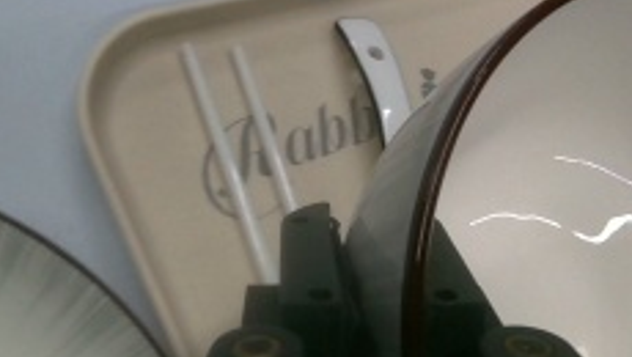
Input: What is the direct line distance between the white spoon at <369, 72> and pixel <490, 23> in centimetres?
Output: 7.9 centimetres
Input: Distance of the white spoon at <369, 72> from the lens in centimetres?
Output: 20.4 centimetres
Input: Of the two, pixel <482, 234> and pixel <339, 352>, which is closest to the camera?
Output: pixel <339, 352>
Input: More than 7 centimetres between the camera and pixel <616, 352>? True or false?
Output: true
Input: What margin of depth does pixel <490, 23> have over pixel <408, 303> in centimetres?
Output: 17.8 centimetres
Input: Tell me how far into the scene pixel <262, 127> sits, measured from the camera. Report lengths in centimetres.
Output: 19.1 centimetres
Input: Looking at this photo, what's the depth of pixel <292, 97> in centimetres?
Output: 20.2 centimetres
